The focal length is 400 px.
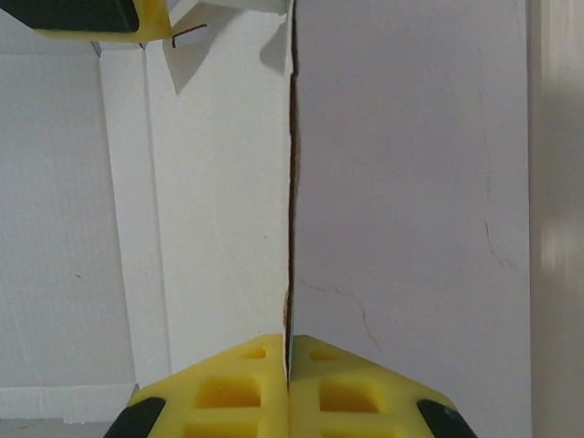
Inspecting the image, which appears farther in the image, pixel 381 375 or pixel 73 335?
pixel 73 335

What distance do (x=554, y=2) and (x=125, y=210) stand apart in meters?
0.47

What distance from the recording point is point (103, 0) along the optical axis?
99 mm

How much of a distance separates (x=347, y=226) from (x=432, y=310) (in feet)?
0.46

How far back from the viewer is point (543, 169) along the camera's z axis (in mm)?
457

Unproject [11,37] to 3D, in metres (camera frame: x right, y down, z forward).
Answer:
(-0.137, -0.089, 0.190)

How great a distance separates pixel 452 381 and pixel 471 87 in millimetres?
310

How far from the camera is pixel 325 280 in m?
0.36

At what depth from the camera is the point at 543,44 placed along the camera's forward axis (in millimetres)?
434

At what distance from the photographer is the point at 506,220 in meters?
0.44

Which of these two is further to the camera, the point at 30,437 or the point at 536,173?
the point at 536,173

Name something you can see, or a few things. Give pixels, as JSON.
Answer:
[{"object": "upright panel", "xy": [214, 169]}]

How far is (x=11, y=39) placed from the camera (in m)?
0.19

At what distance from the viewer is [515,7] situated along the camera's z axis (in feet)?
1.35

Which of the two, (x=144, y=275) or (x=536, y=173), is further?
(x=536, y=173)

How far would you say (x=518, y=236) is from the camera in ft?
1.49

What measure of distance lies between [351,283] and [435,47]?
23.5cm

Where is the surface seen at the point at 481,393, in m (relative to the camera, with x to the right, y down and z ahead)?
(0.215, 0.198, 0.460)
